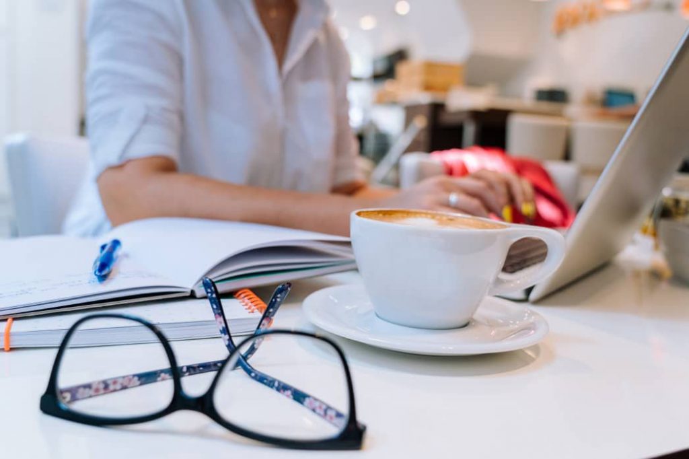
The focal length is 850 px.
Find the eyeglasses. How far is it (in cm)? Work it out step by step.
Pixel: (231, 392)
Edge pixels: (54, 369), (352, 392)
Apparent size = √((352 - 54)² + (392 - 369)²) = 299 px
Actual size ≈ 13.8 cm
Distance from the camera = focal length · actual size / apparent size = 850 · 13.8 / 299 = 39.2 cm
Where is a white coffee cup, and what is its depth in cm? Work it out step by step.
Pixel: (439, 262)
Edge pixels: (356, 264), (560, 262)
Apparent size = √((560 - 356)² + (264 - 262)²) = 204 px
Actual size ≈ 11.0 cm
Distance from the camera = focal length · actual size / apparent size = 850 · 11.0 / 204 = 45.8 cm
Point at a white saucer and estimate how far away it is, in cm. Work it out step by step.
Pixel: (455, 342)
Edge pixels: (306, 315), (544, 336)
Apparent size = √((544 - 306)² + (336 - 315)²) = 239 px
Actual size ≈ 13.4 cm
Distance from the camera = focal length · actual size / apparent size = 850 · 13.4 / 239 = 47.7 cm
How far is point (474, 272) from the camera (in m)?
0.454
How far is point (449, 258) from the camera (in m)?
0.446
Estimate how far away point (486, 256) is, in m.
0.453
